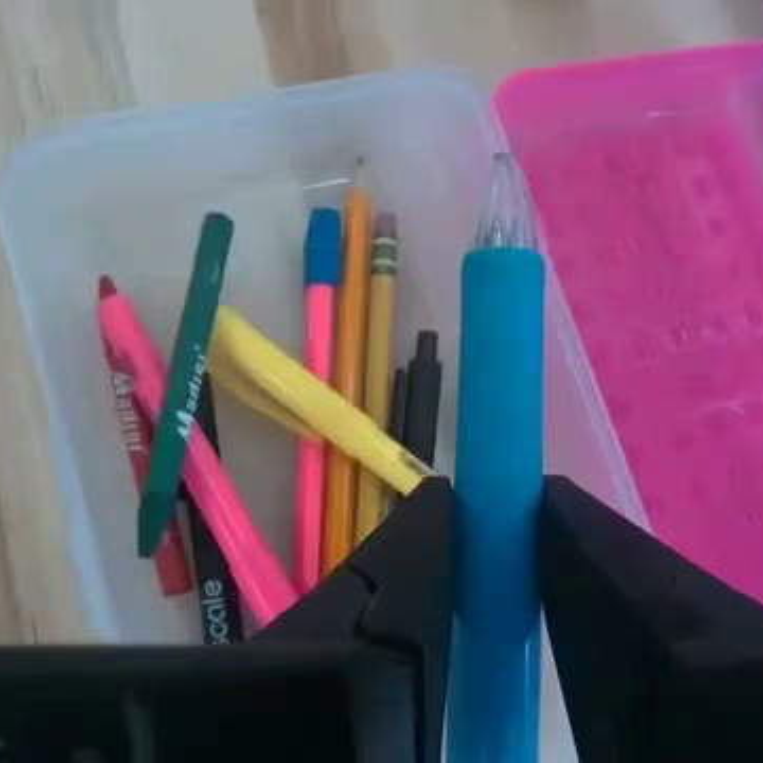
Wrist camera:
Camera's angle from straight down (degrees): 19
